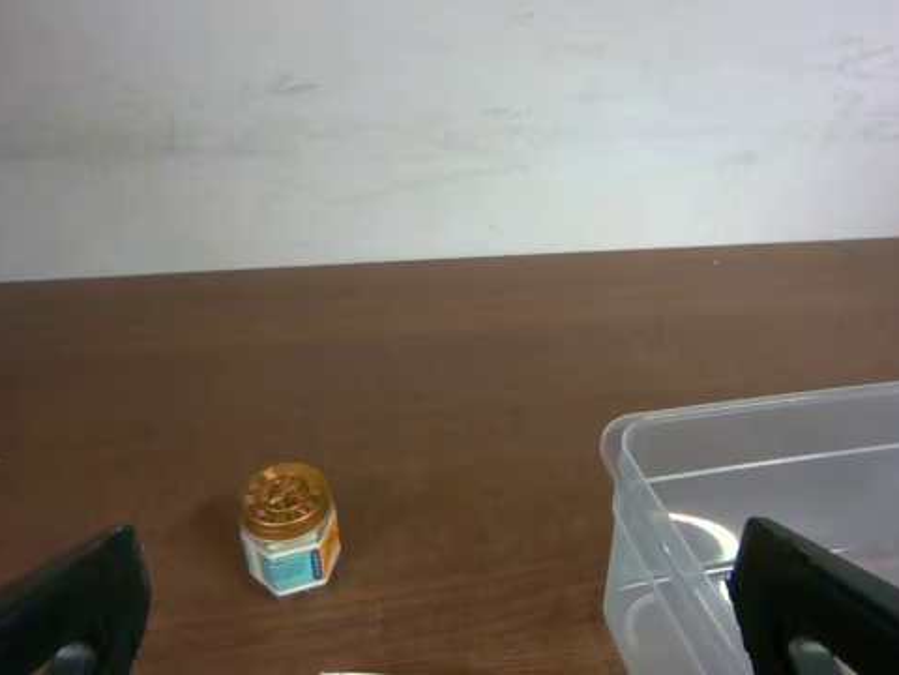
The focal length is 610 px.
What distance is the container @ (890,467) from the camera at in metres?
=> approximately 0.280 m
width of the small gold-lidded jar in metres?
=> approximately 0.041 m
If you measured the small gold-lidded jar with a tape, what would you get along its longest side in metres?
=> approximately 0.058 m
